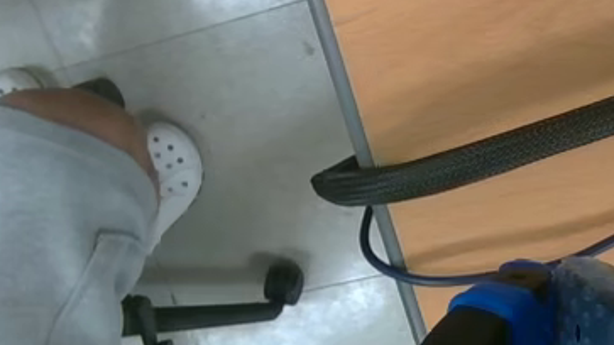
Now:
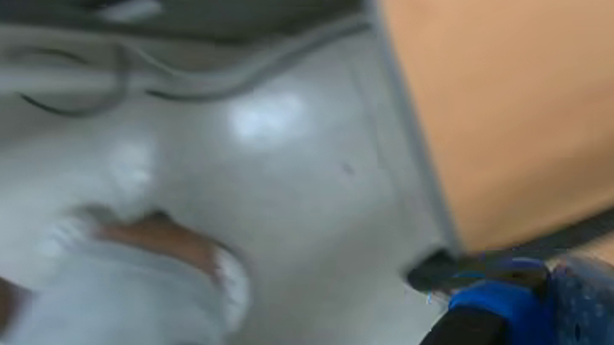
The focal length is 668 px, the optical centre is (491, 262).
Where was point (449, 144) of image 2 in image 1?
[362, 33]
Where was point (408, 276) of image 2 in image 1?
[316, 183]
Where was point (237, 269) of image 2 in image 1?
[188, 150]
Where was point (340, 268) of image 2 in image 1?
[298, 155]
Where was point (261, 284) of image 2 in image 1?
[214, 167]
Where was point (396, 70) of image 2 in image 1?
out of view
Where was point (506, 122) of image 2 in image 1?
[430, 12]
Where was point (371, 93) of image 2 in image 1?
out of view
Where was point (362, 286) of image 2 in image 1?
hidden
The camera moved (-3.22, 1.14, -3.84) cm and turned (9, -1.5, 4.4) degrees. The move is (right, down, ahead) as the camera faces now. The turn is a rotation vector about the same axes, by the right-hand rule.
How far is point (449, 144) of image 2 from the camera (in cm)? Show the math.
In image 1: (362, 33)
Lens distortion: small
With the camera's turn undone = (362, 33) rotated by (-9, 1.5, -4.4) degrees = (372, 155)
Shift in x = 372 - 449 = -77 px
Pixels from centre = 372 - 491 = -119 px
Depth = (focal length · move right - pixels from centre · move ahead) / shift = (668 · (-3.22) - (-119) · (-3.84)) / (-77) = (-2150.96 - 456.96) / (-77) = -2607.92 / (-77) = 33.9 cm
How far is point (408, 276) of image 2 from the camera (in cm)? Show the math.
In image 1: (316, 183)
Lens distortion: small
With the camera's turn undone = (316, 183) rotated by (-9, 1.5, -4.4) degrees = (334, 301)
Shift in x = 334 - 408 = -74 px
Pixels from centre = 334 - 491 = -157 px
Depth = (focal length · move right - pixels from centre · move ahead) / shift = (668 · (-3.22) - (-157) · (-3.84)) / (-74) = (-2150.96 - 602.88) / (-74) = -2753.84 / (-74) = 37.2 cm
